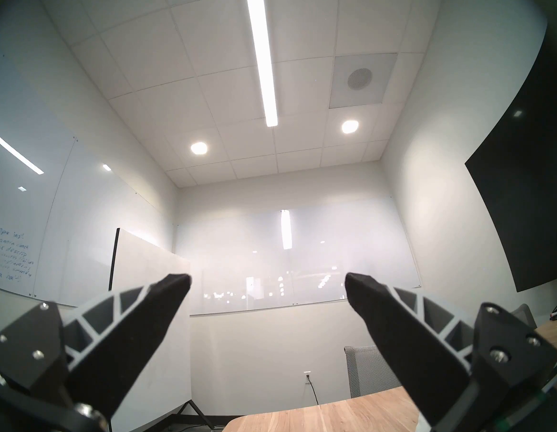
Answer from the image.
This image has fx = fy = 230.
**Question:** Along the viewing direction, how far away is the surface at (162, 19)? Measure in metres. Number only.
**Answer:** 1.42

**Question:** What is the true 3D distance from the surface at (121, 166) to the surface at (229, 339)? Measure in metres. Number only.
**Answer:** 2.19

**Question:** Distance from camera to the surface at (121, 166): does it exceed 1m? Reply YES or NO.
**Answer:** YES.

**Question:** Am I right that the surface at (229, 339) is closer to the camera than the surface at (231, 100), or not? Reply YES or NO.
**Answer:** NO.

